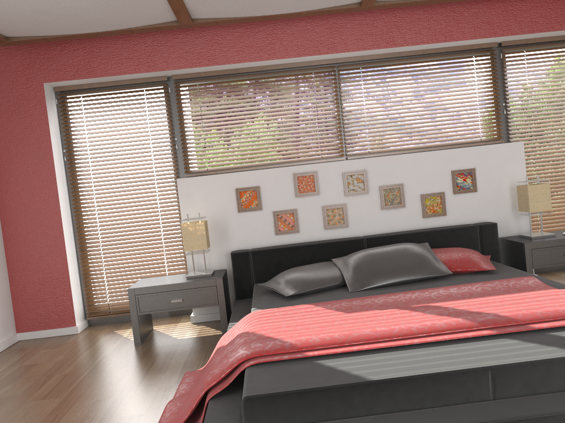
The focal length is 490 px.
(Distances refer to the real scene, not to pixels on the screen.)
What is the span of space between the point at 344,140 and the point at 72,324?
282 centimetres

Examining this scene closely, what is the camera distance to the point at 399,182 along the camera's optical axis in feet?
13.3

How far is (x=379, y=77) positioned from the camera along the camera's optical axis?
14.1 ft

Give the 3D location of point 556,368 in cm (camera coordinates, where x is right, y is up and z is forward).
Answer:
(101, -58, 181)

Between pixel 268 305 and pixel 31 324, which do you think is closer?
pixel 268 305

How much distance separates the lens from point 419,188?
4074 mm

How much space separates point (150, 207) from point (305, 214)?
4.50 ft

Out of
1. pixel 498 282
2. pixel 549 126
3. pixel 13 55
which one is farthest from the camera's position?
pixel 549 126

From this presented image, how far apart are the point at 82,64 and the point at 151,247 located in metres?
1.63

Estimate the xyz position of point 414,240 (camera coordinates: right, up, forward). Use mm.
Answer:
(1054, -236, 3904)

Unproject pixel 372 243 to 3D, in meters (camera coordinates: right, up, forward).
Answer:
(0.72, -0.26, 3.90)

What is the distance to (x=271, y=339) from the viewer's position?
2.23 meters

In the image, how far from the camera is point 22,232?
4.07 meters

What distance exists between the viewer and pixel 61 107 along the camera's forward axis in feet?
13.8

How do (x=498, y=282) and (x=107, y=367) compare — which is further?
(x=107, y=367)

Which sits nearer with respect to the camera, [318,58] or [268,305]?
[268,305]

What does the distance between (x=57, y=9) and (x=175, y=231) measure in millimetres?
1981

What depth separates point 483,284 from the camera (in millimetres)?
2853

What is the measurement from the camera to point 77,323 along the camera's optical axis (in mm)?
4155

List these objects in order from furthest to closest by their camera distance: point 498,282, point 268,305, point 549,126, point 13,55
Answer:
1. point 549,126
2. point 13,55
3. point 268,305
4. point 498,282

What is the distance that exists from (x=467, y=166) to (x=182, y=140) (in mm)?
2426

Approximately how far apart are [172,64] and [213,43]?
0.38m

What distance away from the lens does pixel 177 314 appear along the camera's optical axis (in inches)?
172
